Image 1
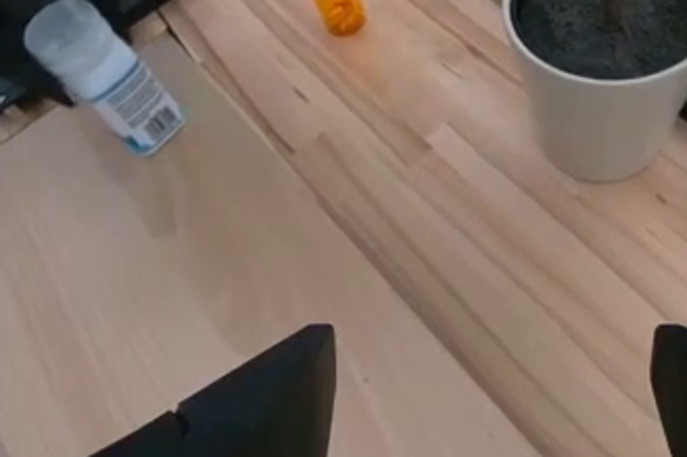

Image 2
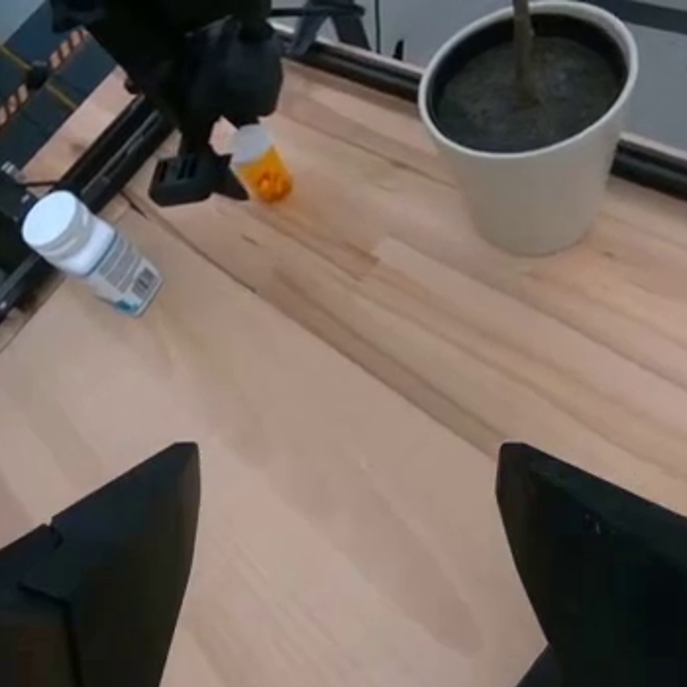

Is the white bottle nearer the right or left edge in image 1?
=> left
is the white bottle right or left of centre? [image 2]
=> left
